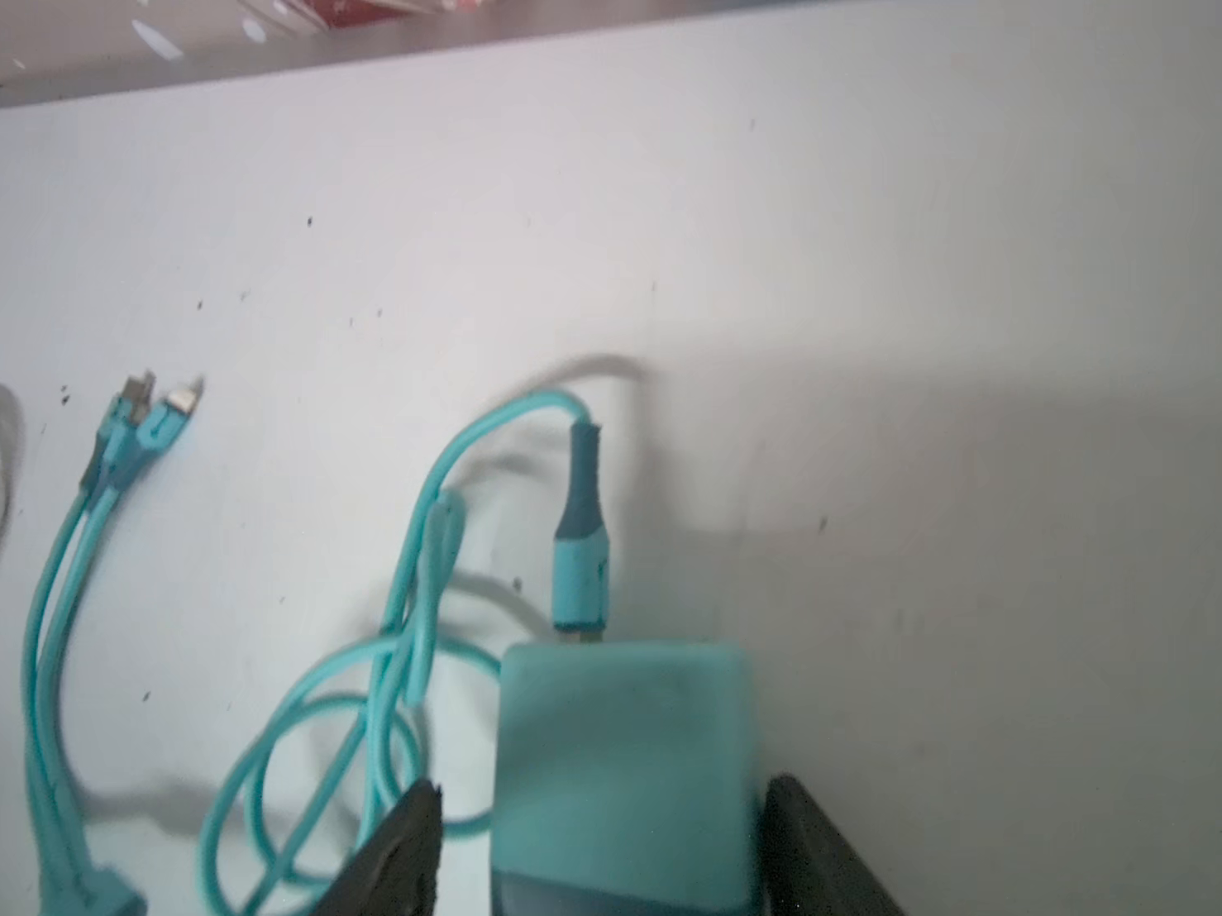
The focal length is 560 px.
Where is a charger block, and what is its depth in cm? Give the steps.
Location: (626, 811)
Endpoints: (492, 819), (758, 816)
Span in the image = √((758 - 492)² + (819 - 816)²) = 266 px
True span ≈ 4.0 cm
Distance = focal length · true span / span in the image = 560 · 4.0 / 266 = 8.4 cm
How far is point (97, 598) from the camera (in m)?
0.184
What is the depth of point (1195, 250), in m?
0.091
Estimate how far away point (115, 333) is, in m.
0.214
